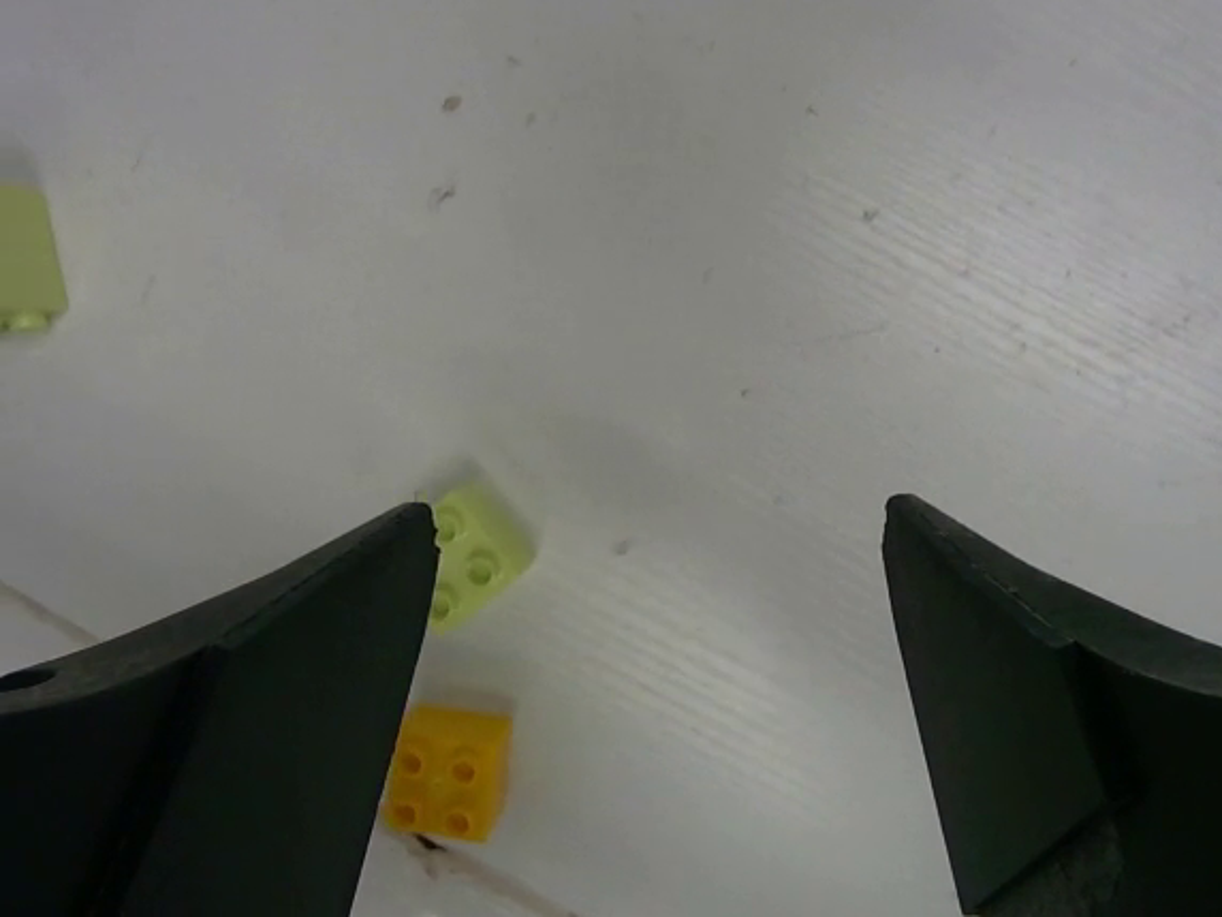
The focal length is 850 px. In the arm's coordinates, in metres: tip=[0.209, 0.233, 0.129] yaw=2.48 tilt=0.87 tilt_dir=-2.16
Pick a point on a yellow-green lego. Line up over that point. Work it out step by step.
Yellow-green lego: pixel (30, 274)
Spot straight below the gripper: (701, 473)
Offset right in the image: about -0.203 m
Offset up in the image: about 0.062 m
Image right, in the arm's axes = (cos(yaw), sin(yaw)) = (cos(2.48), sin(2.48)) = (-0.789, 0.614)
Image up, in the arm's axes = (-sin(yaw), cos(yaw)) = (-0.614, -0.789)
Move = offset right * image right + offset up * image up = -0.203 * (-0.789, 0.614) + 0.062 * (-0.614, -0.789) = (0.122, -0.174) m
Target = tip + move = (0.209, 0.233) + (0.122, -0.174) = (0.331, 0.059) m
Length of the move = sqrt(0.122^2 + (-0.174)^2) = 0.213 m
Lined up already (within 0.02 m)? 0.213 >= 0.02, so no
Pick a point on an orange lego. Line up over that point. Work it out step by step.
Orange lego: pixel (449, 768)
Spot straight below the gripper: (701, 473)
Offset right in the image: about -0.073 m
Offset up in the image: about -0.084 m
Image right, in the arm's axes = (cos(yaw), sin(yaw)) = (cos(2.48), sin(2.48)) = (-0.789, 0.614)
Image up, in the arm's axes = (-sin(yaw), cos(yaw)) = (-0.614, -0.789)
Move = offset right * image right + offset up * image up = -0.073 * (-0.789, 0.614) + (-0.084) * (-0.614, -0.789) = (0.109, 0.021) m
Target = tip + move = (0.209, 0.233) + (0.109, 0.021) = (0.318, 0.254) m
Length of the move = sqrt(0.109^2 + 0.021^2) = 0.111 m
Lined up already (within 0.02 m)? 0.111 >= 0.02, so no
